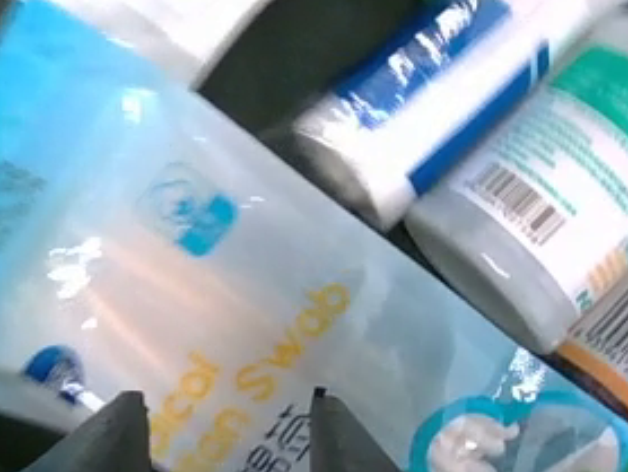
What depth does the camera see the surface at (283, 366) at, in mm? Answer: 184
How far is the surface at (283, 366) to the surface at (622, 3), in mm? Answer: 107
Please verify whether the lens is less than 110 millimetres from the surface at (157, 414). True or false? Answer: false
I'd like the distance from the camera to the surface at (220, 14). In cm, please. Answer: 18.0
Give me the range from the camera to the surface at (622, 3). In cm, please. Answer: 19.9
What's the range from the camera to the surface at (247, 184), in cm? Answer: 17.4
